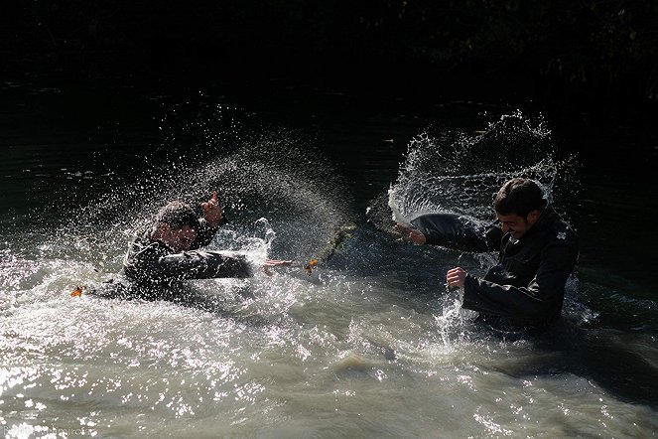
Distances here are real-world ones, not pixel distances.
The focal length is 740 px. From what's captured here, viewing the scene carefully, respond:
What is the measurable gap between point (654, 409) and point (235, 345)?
326 centimetres

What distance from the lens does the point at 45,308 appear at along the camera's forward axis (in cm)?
677

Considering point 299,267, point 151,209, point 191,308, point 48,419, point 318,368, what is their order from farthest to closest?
point 151,209
point 299,267
point 191,308
point 318,368
point 48,419

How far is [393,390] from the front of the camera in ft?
17.8

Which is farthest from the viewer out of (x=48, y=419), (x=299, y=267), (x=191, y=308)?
(x=299, y=267)

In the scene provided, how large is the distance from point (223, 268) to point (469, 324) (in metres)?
2.31

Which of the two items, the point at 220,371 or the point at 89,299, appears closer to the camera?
the point at 220,371

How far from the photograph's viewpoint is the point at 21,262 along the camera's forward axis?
7969mm

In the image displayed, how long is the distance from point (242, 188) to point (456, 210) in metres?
3.53

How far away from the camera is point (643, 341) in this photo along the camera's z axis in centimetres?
664

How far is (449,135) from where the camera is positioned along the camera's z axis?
16.0 meters

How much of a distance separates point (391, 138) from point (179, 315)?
944cm

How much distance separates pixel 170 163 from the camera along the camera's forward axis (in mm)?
13023

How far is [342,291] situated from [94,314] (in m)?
2.44

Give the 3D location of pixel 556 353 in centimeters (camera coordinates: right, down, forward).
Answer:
(191, 112, 618)

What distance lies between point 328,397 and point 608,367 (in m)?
2.40

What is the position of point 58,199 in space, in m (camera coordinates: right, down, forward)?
(-3.88, -0.29, 10.56)

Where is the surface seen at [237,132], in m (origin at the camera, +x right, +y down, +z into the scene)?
(-2.01, -1.91, 16.20)

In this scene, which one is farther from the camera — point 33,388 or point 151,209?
point 151,209

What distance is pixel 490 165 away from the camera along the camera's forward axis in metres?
13.5

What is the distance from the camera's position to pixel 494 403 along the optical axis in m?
5.32

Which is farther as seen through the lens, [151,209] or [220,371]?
[151,209]

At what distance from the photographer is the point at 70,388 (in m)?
5.29
